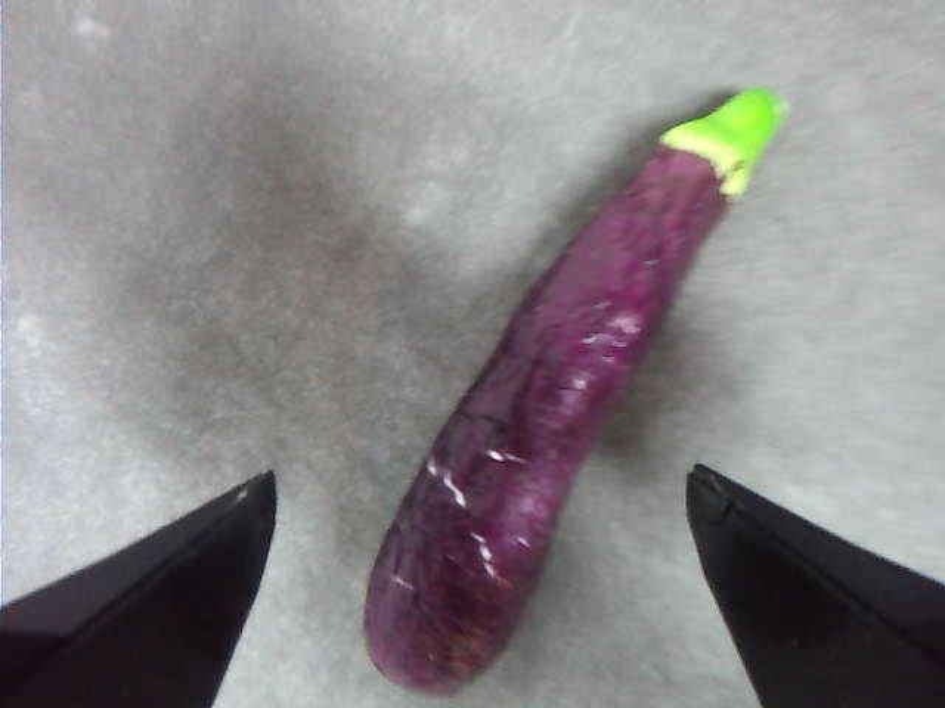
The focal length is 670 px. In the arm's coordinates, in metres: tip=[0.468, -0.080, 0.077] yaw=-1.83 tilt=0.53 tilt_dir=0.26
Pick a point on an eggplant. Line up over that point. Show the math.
Eggplant: at (555, 404)
Spot straight below the gripper: (516, 478)
Gap right in the image: about 0.010 m
Gap up in the image: about 0.017 m
Image right, in the arm's axes = (cos(yaw), sin(yaw)) = (cos(-1.83), sin(-1.83)) = (-0.256, -0.967)
Image up, in the arm's axes = (-sin(yaw), cos(yaw)) = (0.967, -0.256)
Move = gap right * image right + gap up * image up = 0.010 * (-0.256, -0.967) + 0.017 * (0.967, -0.256) = (0.014, -0.014) m
Goal = tip + move = (0.468, -0.080) + (0.014, -0.014) = (0.482, -0.094) m
Length of the move = sqrt(0.014^2 + (-0.014)^2) = 0.01980 m
Already lined up (within 0.02 m)? 0.01980 < 0.02, so yes
